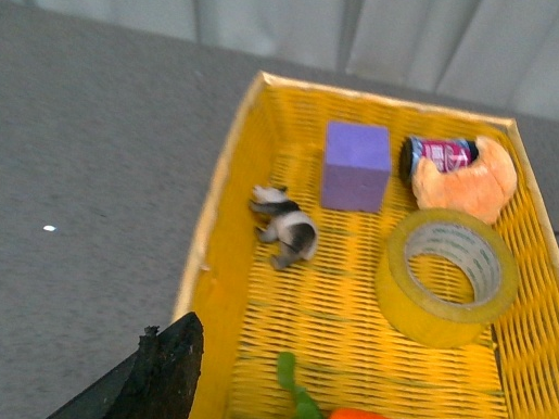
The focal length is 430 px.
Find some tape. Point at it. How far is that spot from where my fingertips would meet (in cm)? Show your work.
Where the fingertips would meet: pixel (383, 330), depth ≈ 10.2 cm
Tape: pixel (440, 324), depth ≈ 32.4 cm
Ahead = object depth - fingertip depth = 32.4 - 10.2 = 22.2 cm
Right of the fingertips ≈ 6.5 cm
Down from the fingertips ≈ 3.6 cm
Distance = √(ahead² + right² + down²) = √(22.2² + 6.5² + 3.6²) = 23.4 cm
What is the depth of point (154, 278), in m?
0.360
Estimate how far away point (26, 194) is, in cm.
38.9
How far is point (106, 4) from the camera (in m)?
0.538
